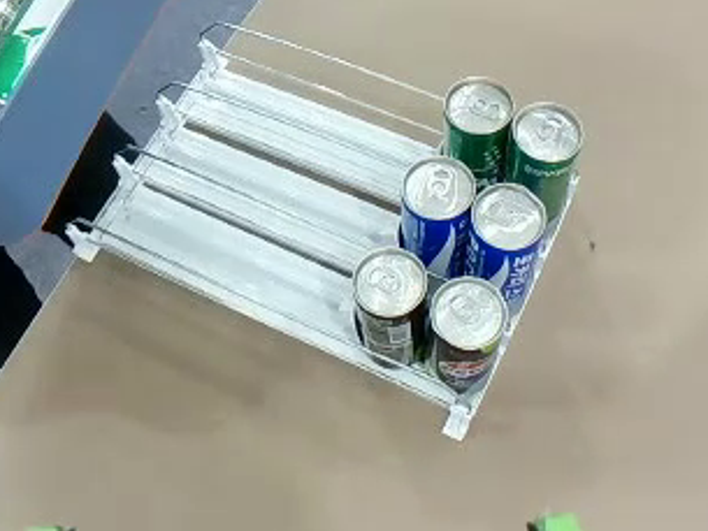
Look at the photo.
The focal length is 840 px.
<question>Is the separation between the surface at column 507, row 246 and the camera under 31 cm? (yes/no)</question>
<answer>no</answer>
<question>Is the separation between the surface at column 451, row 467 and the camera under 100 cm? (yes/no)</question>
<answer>yes</answer>
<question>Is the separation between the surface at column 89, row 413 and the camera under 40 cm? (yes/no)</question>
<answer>no</answer>
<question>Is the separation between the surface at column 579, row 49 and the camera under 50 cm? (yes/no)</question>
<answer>no</answer>
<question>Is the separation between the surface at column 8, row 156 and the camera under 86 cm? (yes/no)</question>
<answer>yes</answer>
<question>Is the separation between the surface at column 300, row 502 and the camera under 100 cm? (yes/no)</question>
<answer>yes</answer>
